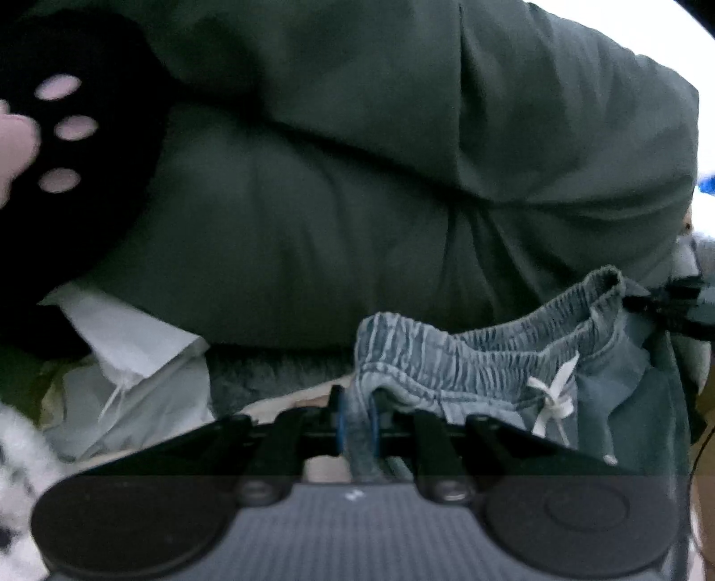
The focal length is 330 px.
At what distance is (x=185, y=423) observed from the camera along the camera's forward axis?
257 mm

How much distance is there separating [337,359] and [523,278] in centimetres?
21.6

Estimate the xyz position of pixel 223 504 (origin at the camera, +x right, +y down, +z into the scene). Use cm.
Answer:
(-2.7, 3.8, 5.4)

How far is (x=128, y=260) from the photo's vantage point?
0.196 meters

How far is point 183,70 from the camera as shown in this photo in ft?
0.491

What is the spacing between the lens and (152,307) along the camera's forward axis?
0.731 ft

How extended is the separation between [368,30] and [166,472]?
249 millimetres

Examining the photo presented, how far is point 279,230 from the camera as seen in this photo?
0.226m

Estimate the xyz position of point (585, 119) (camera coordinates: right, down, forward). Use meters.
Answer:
(0.207, -0.178, 0.214)

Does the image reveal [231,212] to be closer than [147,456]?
No

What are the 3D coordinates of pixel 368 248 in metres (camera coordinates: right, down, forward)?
(0.007, -0.050, 0.256)

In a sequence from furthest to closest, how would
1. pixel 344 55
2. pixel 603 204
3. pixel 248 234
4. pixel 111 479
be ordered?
pixel 603 204
pixel 248 234
pixel 344 55
pixel 111 479

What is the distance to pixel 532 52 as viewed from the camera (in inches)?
6.85

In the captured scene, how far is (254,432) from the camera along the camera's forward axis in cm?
8.6

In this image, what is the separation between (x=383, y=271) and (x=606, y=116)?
280 millimetres

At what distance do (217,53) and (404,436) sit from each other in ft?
0.774

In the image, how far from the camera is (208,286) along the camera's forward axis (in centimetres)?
23.3

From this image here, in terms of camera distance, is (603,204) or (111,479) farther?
(603,204)

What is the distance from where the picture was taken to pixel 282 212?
8.67 inches

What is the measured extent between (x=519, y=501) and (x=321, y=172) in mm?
224

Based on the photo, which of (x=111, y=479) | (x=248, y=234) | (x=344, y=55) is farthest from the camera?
(x=248, y=234)

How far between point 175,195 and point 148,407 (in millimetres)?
184
